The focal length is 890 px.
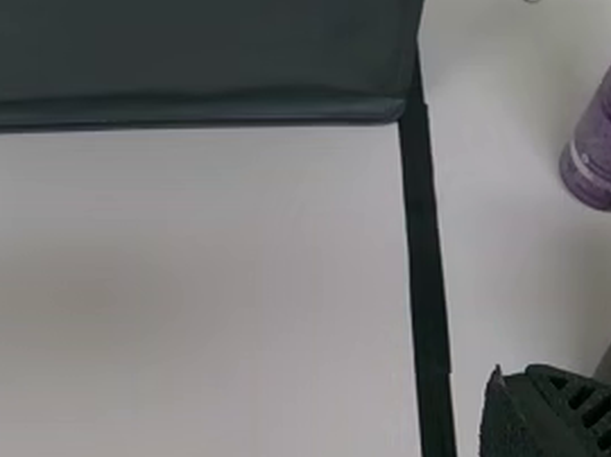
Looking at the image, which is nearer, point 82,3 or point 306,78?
point 82,3

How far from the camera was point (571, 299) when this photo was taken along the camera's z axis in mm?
501

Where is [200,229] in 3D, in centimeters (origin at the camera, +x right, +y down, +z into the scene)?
(-6.0, 0.1, 50.5)

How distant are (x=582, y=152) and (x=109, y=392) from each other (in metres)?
0.293

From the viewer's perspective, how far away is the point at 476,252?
0.511 m

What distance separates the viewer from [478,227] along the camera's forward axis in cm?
52.1

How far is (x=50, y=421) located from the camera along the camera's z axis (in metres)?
0.438

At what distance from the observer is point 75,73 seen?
0.490 meters

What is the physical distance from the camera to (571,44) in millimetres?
601

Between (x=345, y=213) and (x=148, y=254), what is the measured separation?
0.376 feet

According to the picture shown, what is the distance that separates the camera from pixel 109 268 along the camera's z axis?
0.487 meters

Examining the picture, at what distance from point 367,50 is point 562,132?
0.141m

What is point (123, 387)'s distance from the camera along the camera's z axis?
45.1cm

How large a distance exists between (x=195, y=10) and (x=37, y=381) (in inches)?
8.03

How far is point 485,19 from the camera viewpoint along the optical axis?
607 mm

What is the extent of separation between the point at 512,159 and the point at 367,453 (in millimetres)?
207

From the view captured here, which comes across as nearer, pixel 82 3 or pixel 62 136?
pixel 82 3

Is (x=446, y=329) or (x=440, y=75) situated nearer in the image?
(x=446, y=329)

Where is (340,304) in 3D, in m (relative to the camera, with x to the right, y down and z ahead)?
(0.019, 0.042, 0.487)

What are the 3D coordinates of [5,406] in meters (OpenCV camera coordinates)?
(-0.154, 0.091, 0.440)

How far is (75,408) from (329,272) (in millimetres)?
156
